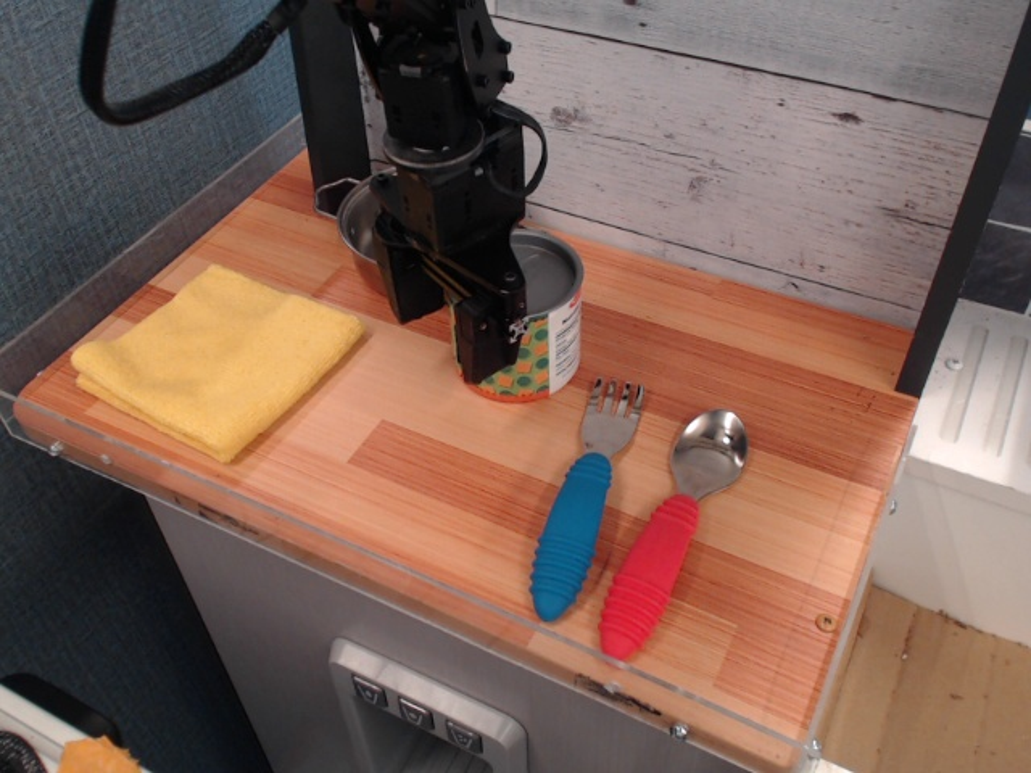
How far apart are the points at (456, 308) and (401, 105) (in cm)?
8.5
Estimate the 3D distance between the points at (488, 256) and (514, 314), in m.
0.026
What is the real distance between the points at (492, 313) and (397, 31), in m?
0.115
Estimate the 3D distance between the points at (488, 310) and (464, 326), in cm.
1.4
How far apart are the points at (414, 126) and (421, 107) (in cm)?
0.9
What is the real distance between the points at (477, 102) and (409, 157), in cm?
3.3
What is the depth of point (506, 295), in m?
0.390
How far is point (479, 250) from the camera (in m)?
0.401
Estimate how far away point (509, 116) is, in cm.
39.1
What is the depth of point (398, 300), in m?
0.460
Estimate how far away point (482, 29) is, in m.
0.351
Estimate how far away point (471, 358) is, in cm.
41.8
